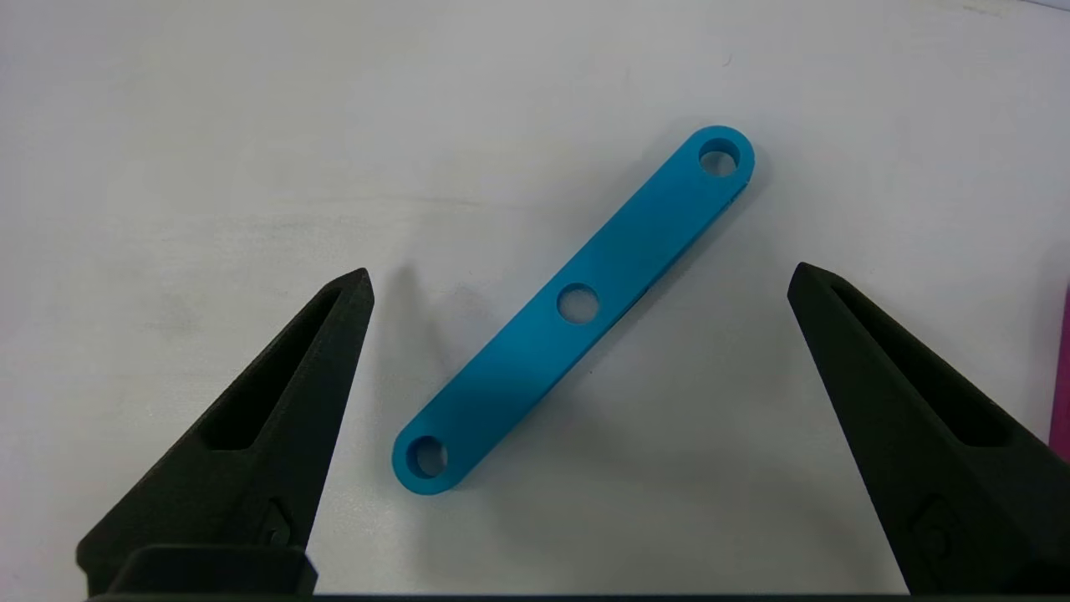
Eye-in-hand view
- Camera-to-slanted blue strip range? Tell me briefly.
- Approximately 12.9 centimetres.
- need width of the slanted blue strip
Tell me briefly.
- I'd put it at 1.8 centimetres.
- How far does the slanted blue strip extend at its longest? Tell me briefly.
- Somewhere around 11.8 centimetres.
